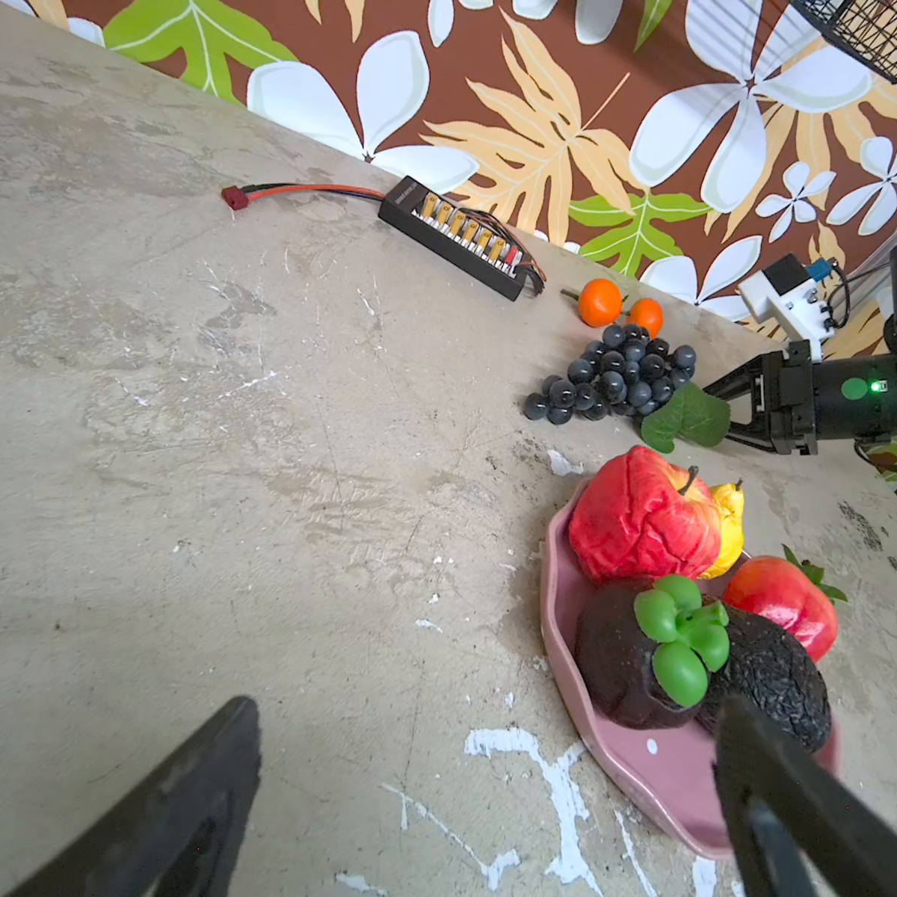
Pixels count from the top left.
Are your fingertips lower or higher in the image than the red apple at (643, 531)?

lower

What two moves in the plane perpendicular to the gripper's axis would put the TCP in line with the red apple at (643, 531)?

right by 0.08 metres / down by 0.06 metres

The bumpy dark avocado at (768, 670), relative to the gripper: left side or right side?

right

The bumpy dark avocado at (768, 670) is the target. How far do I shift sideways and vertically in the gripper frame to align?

right by 0.13 metres / down by 0.10 metres

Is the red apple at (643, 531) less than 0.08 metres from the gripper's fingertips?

no

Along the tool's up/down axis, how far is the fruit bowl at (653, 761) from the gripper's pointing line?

down by 0.14 metres

